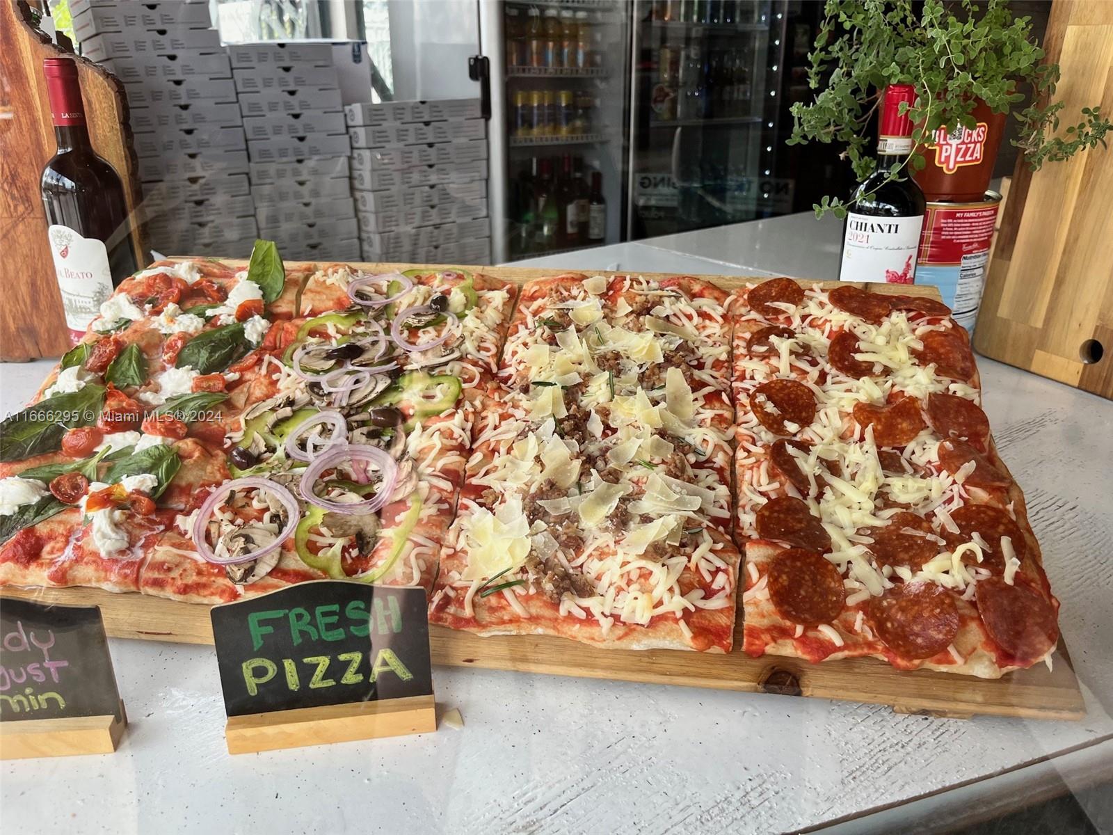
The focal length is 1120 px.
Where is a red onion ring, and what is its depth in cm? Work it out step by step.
Position in the image: (222, 498)
Edge pixels: (195, 538), (295, 500)
Apparent span = √((295 − 195)² + (538 − 500)²) = 107 px
Real span ≈ 8.5 cm
Distance from the camera = focal length × real span / apparent span = 1120 × 8.5 / 107 = 89.0 cm
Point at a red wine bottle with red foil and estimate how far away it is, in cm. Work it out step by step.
Position in the image: (81, 207)
Edge pixels: (64, 58), (83, 334)
Apparent span = √((83 − 64)² + (334 − 58)²) = 277 px
Real span ≈ 27.4 cm
Distance from the camera = focal length × real span / apparent span = 1120 × 27.4 / 277 = 110.8 cm
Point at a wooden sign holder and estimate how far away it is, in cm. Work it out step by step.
Position in the image: (331, 725)
Edge pixels: (224, 734), (435, 712)
Apparent span = √((435 − 224)² + (734 − 712)²) = 212 px
Real span ≈ 15.5 cm
Distance from the camera = focal length × real span / apparent span = 1120 × 15.5 / 212 = 81.9 cm
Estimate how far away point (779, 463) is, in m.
1.031
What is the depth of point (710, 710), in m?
0.882
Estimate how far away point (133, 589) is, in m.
0.901
